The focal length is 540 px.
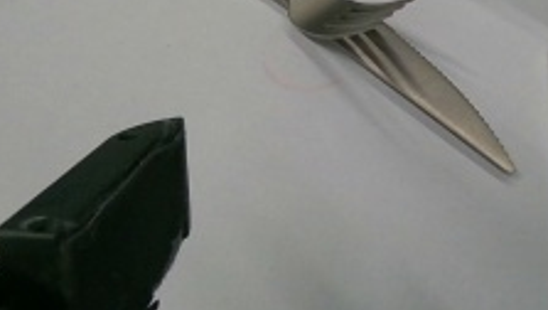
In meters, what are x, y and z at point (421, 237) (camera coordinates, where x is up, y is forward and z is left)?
(-0.024, 0.154, -0.043)

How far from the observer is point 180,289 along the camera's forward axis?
16.3 centimetres

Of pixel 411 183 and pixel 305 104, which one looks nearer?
pixel 411 183

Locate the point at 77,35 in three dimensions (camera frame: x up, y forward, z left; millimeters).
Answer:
(52, 238, 83)

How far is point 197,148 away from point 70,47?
8.5cm

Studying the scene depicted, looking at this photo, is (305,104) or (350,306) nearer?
(350,306)

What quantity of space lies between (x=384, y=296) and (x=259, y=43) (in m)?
0.113

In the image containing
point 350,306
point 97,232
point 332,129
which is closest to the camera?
point 97,232

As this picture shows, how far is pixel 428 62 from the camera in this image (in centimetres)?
18.6

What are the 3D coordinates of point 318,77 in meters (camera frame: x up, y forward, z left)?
(0.029, 0.197, -0.017)

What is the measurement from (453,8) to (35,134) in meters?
0.166

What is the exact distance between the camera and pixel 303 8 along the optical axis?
8.21 inches

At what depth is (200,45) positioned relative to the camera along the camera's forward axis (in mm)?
219

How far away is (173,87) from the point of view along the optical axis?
20.9 cm

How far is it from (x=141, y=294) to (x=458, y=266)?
97mm

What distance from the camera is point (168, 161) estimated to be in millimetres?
86

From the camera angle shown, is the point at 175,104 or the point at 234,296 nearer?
the point at 234,296

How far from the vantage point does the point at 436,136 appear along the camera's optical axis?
0.172m

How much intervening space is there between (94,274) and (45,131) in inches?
6.08

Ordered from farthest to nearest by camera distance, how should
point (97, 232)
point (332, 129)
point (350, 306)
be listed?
point (332, 129) > point (350, 306) > point (97, 232)

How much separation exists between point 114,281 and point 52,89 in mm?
167

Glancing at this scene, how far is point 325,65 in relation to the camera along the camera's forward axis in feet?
0.655

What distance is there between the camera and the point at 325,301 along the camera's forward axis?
0.150m
